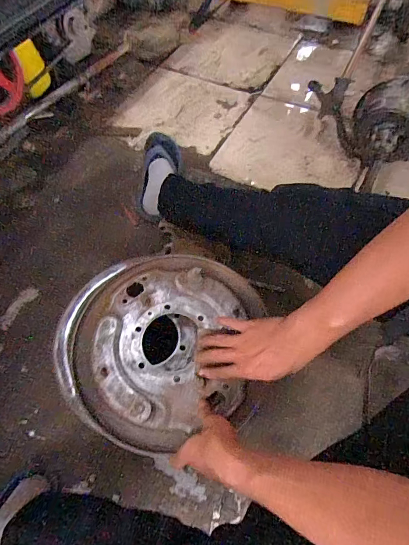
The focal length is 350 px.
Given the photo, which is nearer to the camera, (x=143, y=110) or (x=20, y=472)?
(x=20, y=472)

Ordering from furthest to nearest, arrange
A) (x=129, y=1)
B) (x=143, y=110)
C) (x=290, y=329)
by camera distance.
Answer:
(x=129, y=1), (x=143, y=110), (x=290, y=329)

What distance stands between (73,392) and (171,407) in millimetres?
150

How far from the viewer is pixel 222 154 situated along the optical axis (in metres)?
1.042

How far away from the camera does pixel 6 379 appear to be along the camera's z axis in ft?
2.368

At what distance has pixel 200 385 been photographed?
50.2 centimetres

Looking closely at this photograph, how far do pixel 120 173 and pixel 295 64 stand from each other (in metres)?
0.824

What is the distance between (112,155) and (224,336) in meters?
0.767

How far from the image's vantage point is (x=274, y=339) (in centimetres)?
43.1

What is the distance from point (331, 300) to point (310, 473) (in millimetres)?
166

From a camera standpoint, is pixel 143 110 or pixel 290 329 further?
pixel 143 110

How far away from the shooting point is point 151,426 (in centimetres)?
49.0

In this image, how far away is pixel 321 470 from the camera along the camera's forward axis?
0.304m

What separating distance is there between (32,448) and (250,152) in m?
0.917

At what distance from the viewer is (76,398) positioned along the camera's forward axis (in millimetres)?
517

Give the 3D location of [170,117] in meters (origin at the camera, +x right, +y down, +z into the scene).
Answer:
(-0.108, -0.500, 1.138)

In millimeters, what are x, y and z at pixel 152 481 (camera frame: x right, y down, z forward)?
(-91, 369, 623)

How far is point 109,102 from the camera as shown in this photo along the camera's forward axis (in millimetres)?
1146

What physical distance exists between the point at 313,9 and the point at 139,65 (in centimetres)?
66.4

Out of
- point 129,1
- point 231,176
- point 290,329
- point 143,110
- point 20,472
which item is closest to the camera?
point 290,329

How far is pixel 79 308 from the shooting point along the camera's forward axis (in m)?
0.583

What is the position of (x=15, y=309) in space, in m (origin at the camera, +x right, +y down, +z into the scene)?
(-0.422, 0.083, 0.786)

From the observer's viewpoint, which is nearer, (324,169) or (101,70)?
(324,169)
